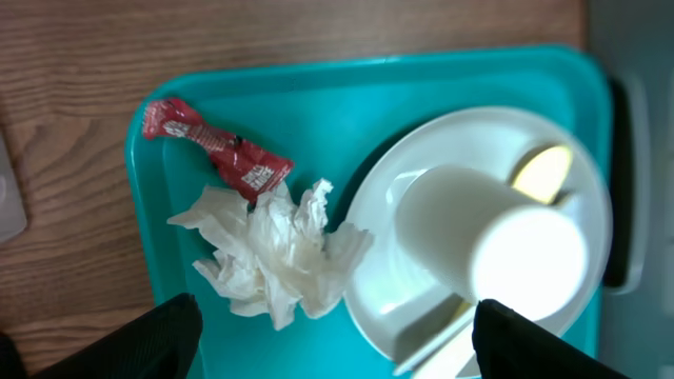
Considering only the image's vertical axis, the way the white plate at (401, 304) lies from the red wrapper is down.
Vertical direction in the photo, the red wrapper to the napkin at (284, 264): down.
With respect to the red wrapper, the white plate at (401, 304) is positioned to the right in the frame.
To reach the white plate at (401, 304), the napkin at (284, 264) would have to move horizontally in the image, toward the right.
